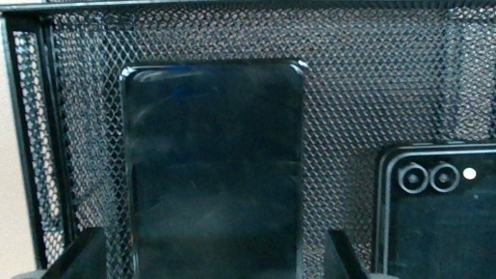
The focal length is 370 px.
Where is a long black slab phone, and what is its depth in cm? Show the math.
Pixel: (212, 159)
Endpoints: (129, 196), (299, 196)
Size in pixels = 299 − 129 = 170 px
True size ≈ 6.8 cm
Distance = focal length × true size / size in pixels = 370 × 6.8 / 170 = 14.8 cm
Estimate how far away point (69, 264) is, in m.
0.120
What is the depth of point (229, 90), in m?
0.143
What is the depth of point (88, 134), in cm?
17.9
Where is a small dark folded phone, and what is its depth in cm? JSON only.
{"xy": [467, 237], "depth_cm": 15.7}
